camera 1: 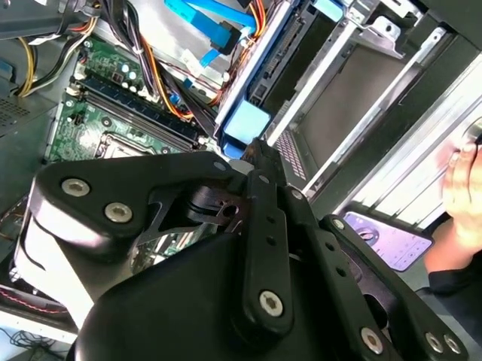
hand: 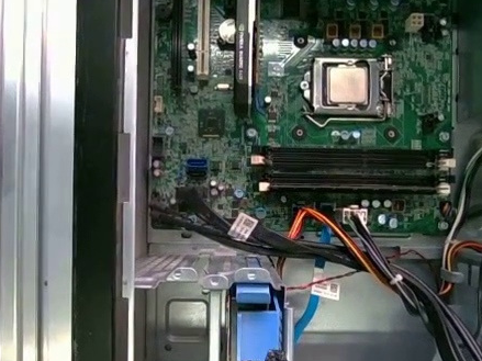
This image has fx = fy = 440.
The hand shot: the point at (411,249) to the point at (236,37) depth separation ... 0.07 m.
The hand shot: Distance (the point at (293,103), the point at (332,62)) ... 0.04 m.
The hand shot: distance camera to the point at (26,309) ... 0.36 m.
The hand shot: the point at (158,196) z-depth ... 0.34 m.
